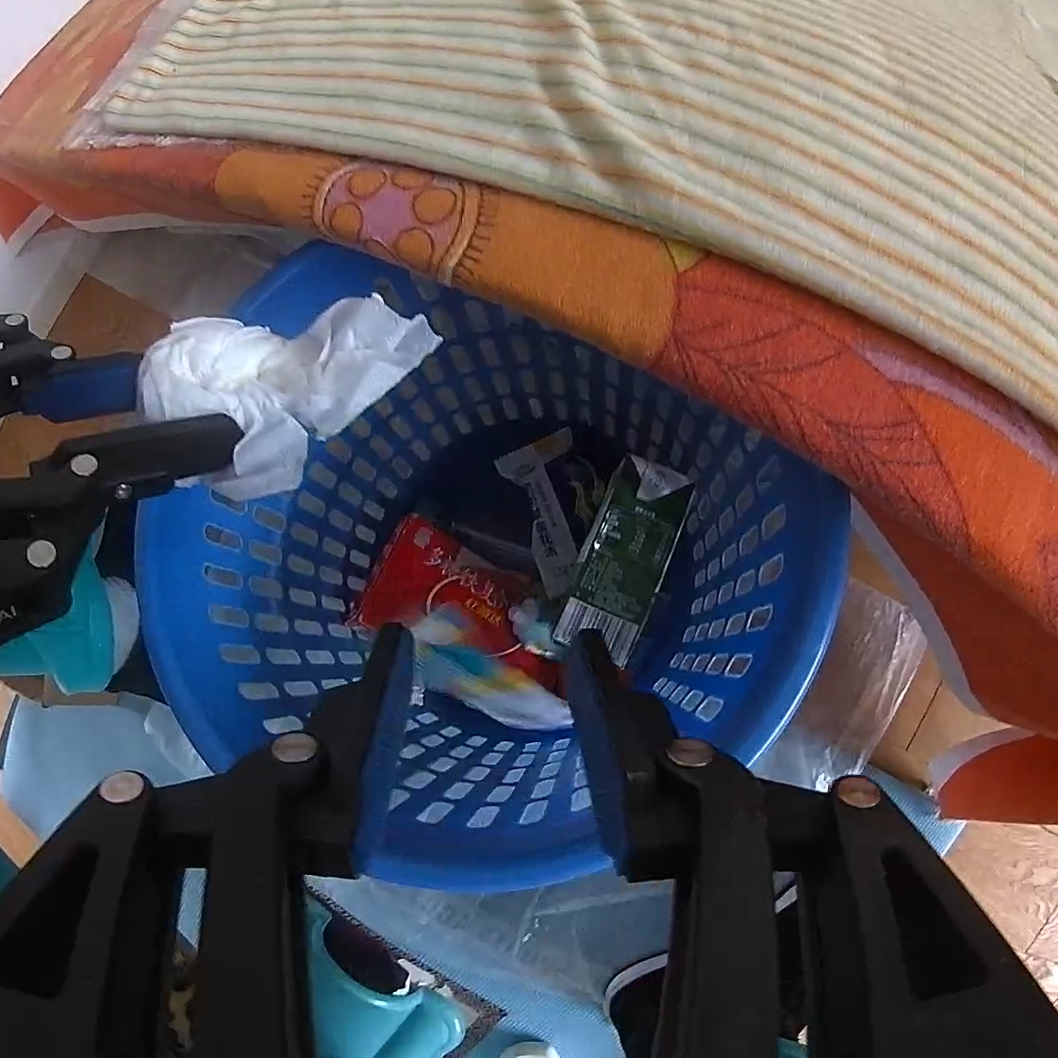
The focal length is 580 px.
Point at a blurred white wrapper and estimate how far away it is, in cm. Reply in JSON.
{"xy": [486, 681], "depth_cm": 33.8}
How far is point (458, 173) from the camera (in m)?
0.138
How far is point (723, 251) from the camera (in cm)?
11.5
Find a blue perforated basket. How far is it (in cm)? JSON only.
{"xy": [251, 586], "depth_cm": 25.1}
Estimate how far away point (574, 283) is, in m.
0.126
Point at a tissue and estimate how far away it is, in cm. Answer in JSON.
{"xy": [287, 379], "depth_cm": 14.8}
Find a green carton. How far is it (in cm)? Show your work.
Location: (626, 558)
Edge pixels: (585, 545), (662, 575)
Apparent size = sqrt((662 - 585)**2 + (575 - 545)**2) = 83 px
Physical size ~ 4.4 cm
Depth = focal length * physical size / apparent size = 580 * 4.4 / 83 = 30.7 cm
